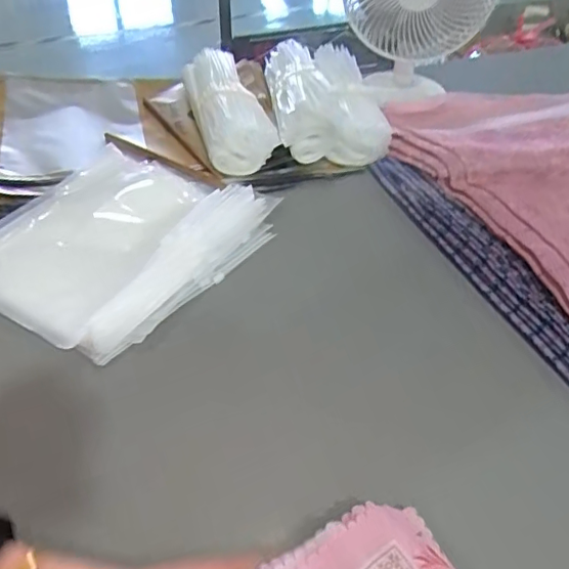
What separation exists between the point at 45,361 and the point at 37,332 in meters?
0.027

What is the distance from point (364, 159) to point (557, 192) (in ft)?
0.726

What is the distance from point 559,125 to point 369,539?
59.6 centimetres

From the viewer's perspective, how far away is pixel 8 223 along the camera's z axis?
1.935 feet

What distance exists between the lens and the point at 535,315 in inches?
20.35

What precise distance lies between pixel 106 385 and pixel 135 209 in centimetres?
21.2

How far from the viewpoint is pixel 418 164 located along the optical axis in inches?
25.73

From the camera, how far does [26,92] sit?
0.773 meters

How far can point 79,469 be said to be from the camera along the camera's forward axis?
443mm

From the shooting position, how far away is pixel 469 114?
31.41 inches

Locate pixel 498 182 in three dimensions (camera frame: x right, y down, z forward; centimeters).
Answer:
(22.3, -10.6, 60.7)

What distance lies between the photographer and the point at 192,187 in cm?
65.8

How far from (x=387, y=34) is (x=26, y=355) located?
58.0cm

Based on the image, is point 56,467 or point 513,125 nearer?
point 56,467

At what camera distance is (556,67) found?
91.5 cm

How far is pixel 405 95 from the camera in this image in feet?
2.664

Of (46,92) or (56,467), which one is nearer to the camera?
(56,467)

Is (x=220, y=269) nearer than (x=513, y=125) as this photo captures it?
Yes

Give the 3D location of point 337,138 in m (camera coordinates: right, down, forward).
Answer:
(0.062, -0.172, 0.686)

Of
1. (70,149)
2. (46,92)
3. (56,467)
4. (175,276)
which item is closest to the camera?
(56,467)

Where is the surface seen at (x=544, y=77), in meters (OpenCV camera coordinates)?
(0.412, -0.328, 0.922)

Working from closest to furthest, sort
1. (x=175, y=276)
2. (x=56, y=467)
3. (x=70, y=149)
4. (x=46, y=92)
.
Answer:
(x=56, y=467) → (x=175, y=276) → (x=70, y=149) → (x=46, y=92)

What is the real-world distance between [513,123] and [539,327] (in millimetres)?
346
